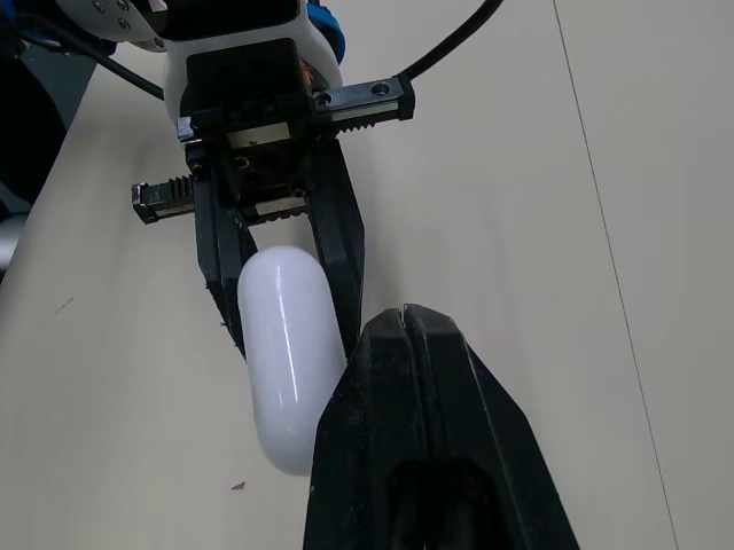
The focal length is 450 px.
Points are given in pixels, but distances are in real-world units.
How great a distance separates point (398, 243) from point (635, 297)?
0.156 m

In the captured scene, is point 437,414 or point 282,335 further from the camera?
point 282,335

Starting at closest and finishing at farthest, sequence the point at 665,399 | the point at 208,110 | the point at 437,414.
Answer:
the point at 437,414 → the point at 208,110 → the point at 665,399

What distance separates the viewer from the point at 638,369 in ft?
0.873

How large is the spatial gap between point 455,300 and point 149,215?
0.601 feet

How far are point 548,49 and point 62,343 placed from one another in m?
0.411

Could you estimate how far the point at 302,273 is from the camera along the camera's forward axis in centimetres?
10.0

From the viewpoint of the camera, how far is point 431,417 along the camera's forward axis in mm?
63

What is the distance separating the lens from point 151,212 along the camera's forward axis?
0.480 ft

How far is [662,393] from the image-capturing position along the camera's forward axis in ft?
0.856

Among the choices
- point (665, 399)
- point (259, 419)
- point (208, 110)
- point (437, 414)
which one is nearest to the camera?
point (437, 414)

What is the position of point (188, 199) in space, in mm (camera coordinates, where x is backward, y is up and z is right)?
(-146, 26, -59)

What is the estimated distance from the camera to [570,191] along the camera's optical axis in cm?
31.3

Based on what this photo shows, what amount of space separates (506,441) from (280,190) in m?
0.117

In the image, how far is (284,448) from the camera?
85 mm

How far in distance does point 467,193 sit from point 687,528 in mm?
227

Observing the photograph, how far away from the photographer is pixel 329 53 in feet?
0.495

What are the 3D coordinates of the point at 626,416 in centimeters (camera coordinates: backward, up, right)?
(-25.5, -7.9, 14.8)

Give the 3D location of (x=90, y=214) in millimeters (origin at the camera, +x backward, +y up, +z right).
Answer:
(-285, 41, -179)

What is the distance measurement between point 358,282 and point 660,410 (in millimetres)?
227

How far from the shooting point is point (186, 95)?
0.449 ft

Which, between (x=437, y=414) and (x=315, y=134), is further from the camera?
(x=315, y=134)
